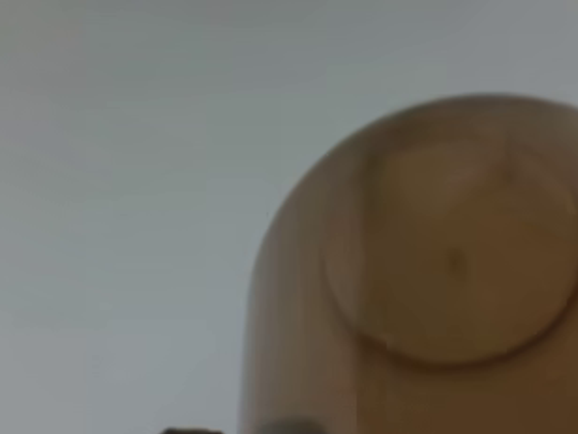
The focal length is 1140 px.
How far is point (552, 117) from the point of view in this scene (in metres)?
0.299

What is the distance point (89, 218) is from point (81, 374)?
4.8 cm

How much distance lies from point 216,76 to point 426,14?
5.6 cm

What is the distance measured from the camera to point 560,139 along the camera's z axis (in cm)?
30.1

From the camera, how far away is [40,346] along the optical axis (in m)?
0.330

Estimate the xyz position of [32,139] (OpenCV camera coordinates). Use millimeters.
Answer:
(-70, -21, 310)

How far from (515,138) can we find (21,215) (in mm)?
136

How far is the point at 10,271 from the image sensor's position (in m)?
0.323

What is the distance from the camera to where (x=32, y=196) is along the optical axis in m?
0.315

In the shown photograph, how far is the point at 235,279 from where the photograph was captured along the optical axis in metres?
0.319

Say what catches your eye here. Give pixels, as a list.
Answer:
- cup (507,335)

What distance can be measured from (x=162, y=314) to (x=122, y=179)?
0.135ft

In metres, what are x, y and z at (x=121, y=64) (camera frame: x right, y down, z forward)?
(-0.045, -0.041, 0.302)

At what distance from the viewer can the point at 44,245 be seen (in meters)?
0.320

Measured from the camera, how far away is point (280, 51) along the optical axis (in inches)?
11.72
